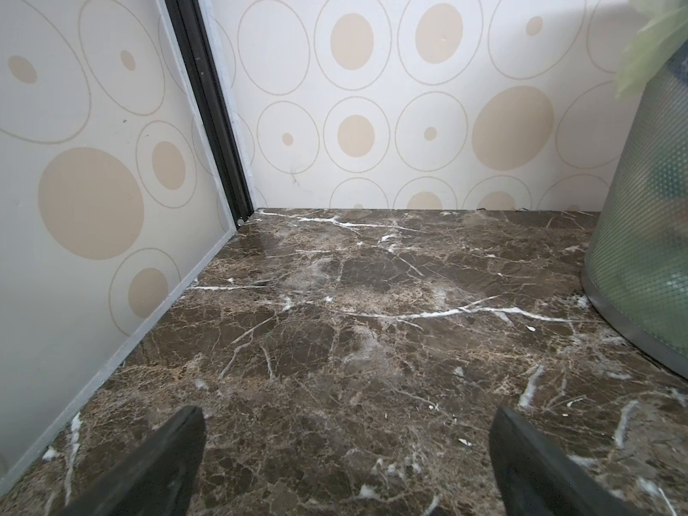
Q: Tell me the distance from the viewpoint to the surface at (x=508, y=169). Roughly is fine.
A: 0.43 metres.
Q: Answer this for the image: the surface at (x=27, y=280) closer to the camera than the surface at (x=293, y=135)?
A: Yes.
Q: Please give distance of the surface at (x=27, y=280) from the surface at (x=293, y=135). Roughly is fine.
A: 0.35 metres.
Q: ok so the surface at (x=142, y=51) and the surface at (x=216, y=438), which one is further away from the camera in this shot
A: The surface at (x=142, y=51).
